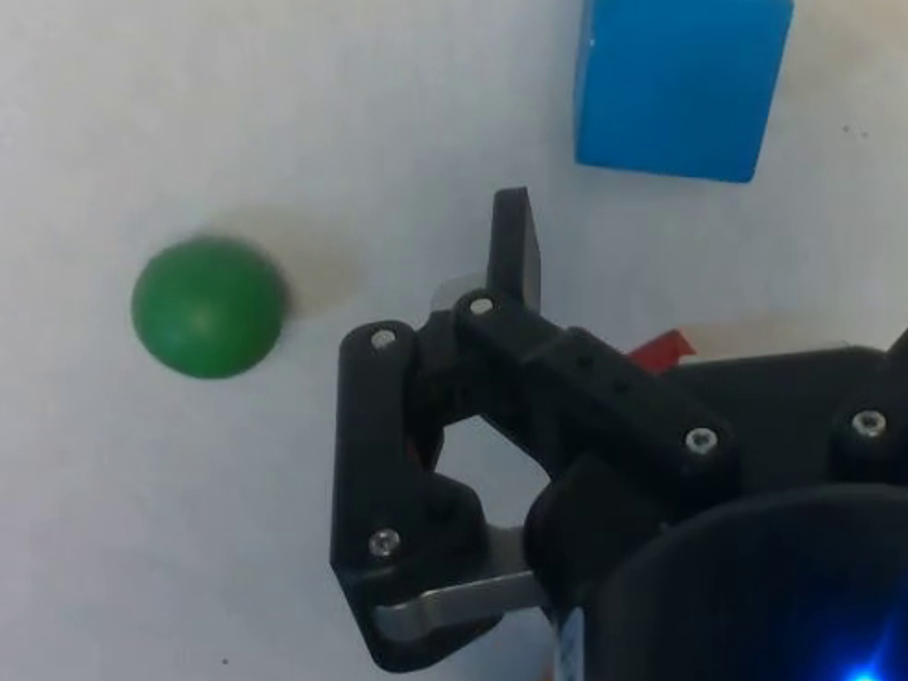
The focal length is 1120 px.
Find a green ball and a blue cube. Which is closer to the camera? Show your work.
Green ball: at (209, 307), depth: about 33.4 cm
Blue cube: at (678, 48), depth: about 27.1 cm
Compare the depths: 27.1 < 33.4
Closer: blue cube
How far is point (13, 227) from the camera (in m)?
0.357
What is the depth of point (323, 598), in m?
0.464
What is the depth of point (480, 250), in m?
0.367
